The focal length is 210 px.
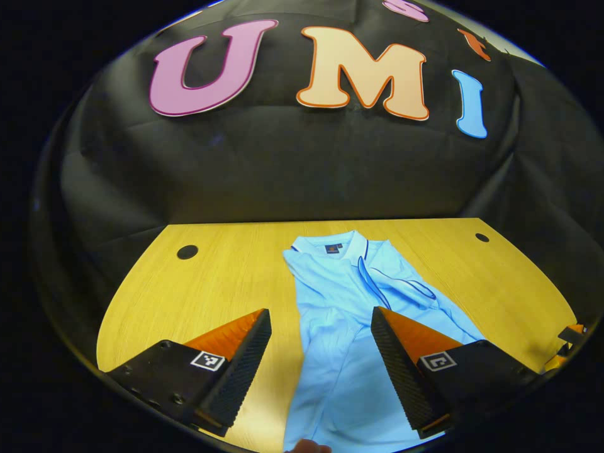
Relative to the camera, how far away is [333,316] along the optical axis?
0.27 m

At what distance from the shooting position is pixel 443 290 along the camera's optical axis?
0.29m

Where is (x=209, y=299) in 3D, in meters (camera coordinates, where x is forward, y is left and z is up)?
(0.303, 0.165, -0.140)

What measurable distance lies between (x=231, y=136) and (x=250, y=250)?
0.29 meters

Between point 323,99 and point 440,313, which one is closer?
point 440,313

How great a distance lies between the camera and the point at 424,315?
24.8 centimetres

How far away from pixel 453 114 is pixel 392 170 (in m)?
0.30

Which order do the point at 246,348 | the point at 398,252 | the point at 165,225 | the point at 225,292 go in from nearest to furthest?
the point at 246,348
the point at 225,292
the point at 398,252
the point at 165,225

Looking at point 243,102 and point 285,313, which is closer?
point 285,313

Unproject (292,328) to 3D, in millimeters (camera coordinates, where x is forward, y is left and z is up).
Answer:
(258, 18, -168)

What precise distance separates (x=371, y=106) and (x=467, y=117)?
1.121 ft

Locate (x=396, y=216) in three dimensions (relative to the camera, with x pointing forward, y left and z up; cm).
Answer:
(55.7, -28.3, 3.5)

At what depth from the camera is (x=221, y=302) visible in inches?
11.78

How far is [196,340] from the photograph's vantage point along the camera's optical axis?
0.283 feet

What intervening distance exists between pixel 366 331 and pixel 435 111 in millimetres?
603

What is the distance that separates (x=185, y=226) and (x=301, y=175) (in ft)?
1.20

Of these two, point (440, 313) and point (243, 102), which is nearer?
point (440, 313)

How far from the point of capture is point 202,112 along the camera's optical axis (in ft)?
1.15

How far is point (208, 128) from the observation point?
376 mm

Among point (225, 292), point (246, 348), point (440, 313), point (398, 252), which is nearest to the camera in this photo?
point (246, 348)

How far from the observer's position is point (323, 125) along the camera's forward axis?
39.9 centimetres

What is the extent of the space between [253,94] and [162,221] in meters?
0.47

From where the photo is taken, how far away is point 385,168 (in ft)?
1.53
